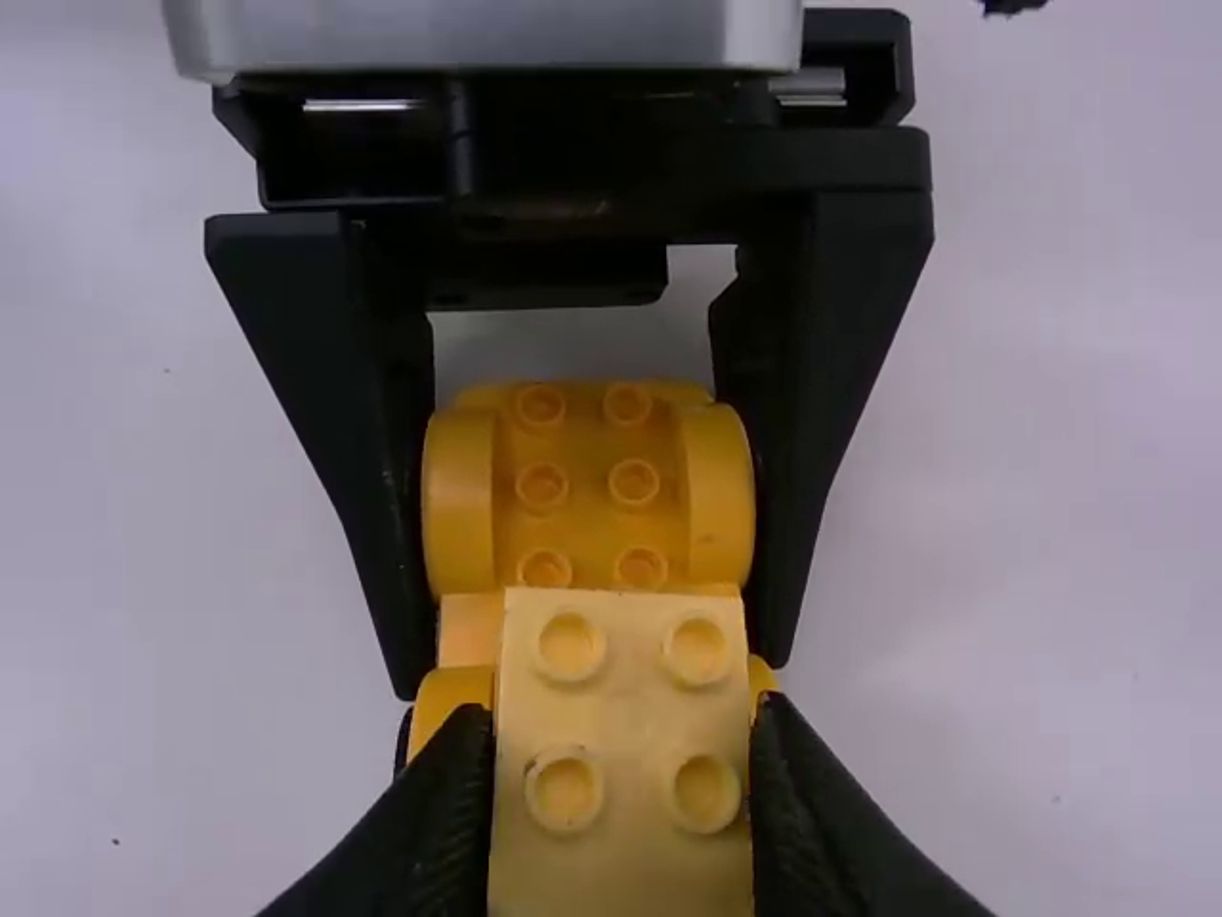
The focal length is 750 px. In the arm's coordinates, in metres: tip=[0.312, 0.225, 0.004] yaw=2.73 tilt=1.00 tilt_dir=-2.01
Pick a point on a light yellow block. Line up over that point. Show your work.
Light yellow block: at (625, 698)
Going straight down, the gripper lands at: (618, 741)
Error right in the image ≈ 0.001 m
Error up in the image ≈ 0.005 m
Image right, in the arm's axes = (cos(yaw), sin(yaw)) = (cos(2.73), sin(2.73)) = (-0.916, 0.400)
Image up, in the arm's axes = (-sin(yaw), cos(yaw)) = (-0.400, -0.916)
Move = error right × image right + error up × image up = 0.001 × (-0.916, 0.400) + 0.005 × (-0.400, -0.916) = (-0.003, -0.004) m
Target = tip + move = (0.312, 0.225) + (-0.003, -0.004) = (0.309, 0.221) m
Distance to move = √((-0.003)² + (-0.004)²) = 0.005 m
Lined up before moving (within 0.02 m)? 0.005 < 0.02, so yes
